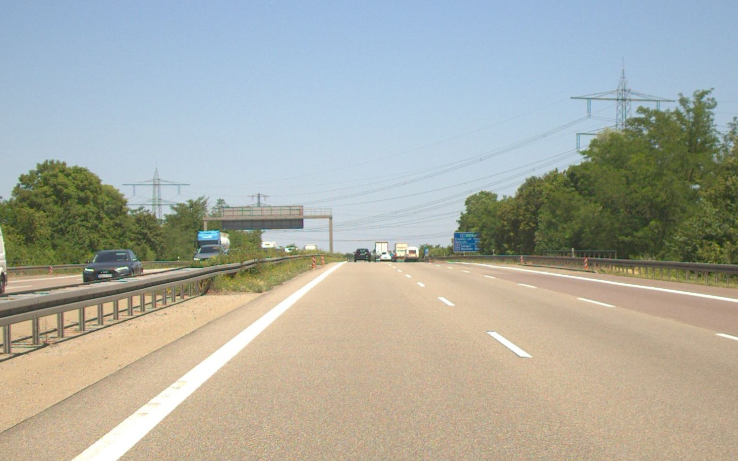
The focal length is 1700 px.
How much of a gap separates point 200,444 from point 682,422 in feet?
13.9

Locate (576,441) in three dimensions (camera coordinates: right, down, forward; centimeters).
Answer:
(157, 159, 1278)

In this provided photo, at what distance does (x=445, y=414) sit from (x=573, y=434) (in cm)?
171

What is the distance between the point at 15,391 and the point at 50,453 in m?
5.39

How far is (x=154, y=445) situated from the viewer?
1251cm

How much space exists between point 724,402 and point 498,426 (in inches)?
128

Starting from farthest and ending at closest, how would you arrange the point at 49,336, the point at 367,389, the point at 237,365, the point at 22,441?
the point at 49,336, the point at 237,365, the point at 367,389, the point at 22,441

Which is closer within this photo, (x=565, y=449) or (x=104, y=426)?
(x=565, y=449)

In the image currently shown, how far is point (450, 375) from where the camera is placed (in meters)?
18.7

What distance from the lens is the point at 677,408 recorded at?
15.4 meters

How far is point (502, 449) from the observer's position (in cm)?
1233

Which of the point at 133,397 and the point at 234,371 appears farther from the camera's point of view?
the point at 234,371

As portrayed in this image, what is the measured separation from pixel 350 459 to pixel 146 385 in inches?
245

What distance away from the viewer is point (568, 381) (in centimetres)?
1822

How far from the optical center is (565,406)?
1551 centimetres

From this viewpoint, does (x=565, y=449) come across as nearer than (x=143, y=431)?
Yes

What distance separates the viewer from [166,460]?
11.6m

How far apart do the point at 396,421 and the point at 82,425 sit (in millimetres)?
2570

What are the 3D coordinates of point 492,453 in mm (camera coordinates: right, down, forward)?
(875, 1573, 12015)

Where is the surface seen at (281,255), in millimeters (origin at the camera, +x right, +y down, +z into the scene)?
(-3795, 1058, 73692)

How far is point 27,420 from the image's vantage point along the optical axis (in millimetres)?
14207

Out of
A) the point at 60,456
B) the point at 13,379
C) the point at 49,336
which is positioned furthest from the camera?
the point at 49,336

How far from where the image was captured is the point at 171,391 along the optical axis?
1688cm
